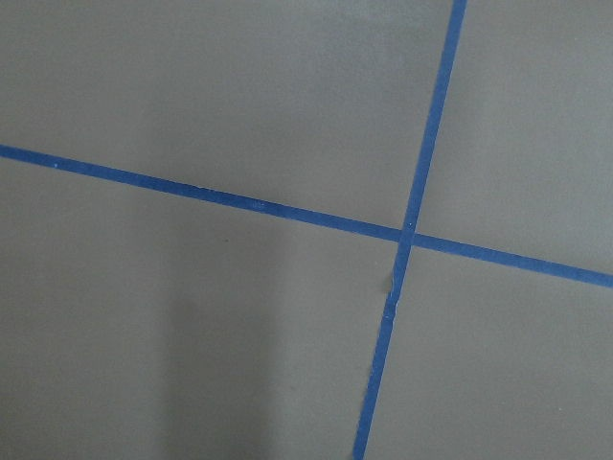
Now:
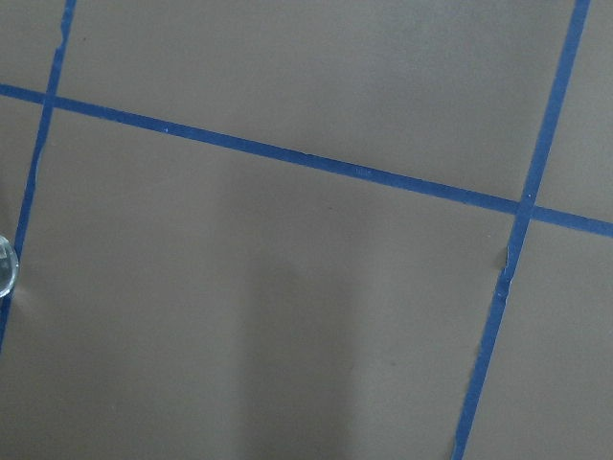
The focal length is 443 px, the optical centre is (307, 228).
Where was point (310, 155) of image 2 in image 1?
[205, 189]
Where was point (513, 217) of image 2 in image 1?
[397, 243]
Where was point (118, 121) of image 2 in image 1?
[3, 156]
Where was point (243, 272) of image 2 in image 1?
[141, 307]
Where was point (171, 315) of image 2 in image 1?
[68, 354]
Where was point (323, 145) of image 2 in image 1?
[216, 179]
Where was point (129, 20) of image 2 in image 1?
[12, 52]
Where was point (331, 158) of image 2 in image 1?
[225, 192]
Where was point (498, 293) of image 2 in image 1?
[386, 316]
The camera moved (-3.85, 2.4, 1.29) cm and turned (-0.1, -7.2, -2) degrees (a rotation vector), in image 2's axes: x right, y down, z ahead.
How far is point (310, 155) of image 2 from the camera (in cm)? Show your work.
Same point in image 1: (205, 189)
Lens distortion: small
Corrected for the turn = (205, 189) rotated by (0.1, 7.2, 2) degrees = (264, 187)
Parallax in x = 264 - 310 = -46 px
Pixels from centre = 264 - 307 = -43 px
Depth = (focal length * move right - pixels from centre * move ahead) / parallax = (443 * (-3.85) - (-43) * 1.29) / (-46) = (-1705.55 - (-55.47)) / (-46) = -1650.08 / (-46) = 35.9 cm
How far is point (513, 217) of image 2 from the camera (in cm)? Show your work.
Same point in image 1: (397, 243)
Lens distortion: small
Corrected for the turn = (397, 243) rotated by (0.1, 7.2, 2) degrees = (456, 247)
Parallax in x = 456 - 513 = -57 px
Pixels from centre = 456 - 307 = 149 px
Depth = (focal length * move right - pixels from centre * move ahead) / parallax = (443 * (-3.85) - 149 * 1.29) / (-57) = (-1705.55 - 192.21) / (-57) = -1897.76 / (-57) = 33.3 cm
